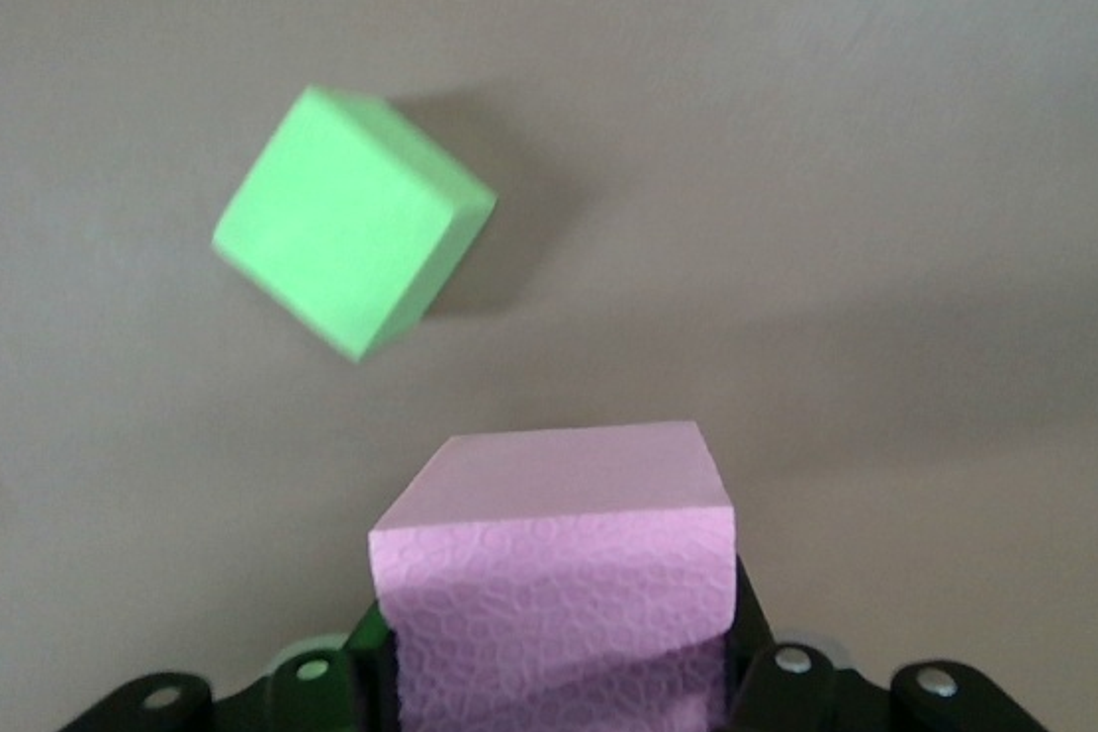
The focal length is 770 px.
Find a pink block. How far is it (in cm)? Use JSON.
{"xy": [554, 566], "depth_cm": 12.4}
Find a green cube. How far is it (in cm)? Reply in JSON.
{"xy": [353, 216], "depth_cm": 23.8}
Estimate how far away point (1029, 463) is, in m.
0.293
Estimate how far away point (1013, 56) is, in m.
0.267
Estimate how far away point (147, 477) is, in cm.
32.5
